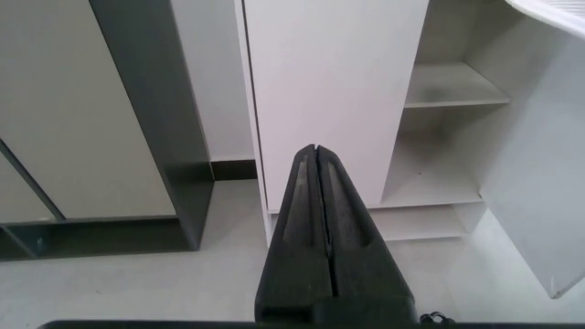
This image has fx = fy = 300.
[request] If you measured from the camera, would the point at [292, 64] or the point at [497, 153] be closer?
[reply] The point at [292, 64]
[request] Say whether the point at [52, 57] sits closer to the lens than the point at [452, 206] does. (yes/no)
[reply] Yes
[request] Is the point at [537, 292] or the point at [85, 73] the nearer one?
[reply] The point at [85, 73]
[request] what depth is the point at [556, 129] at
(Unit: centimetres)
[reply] 45.9 centimetres
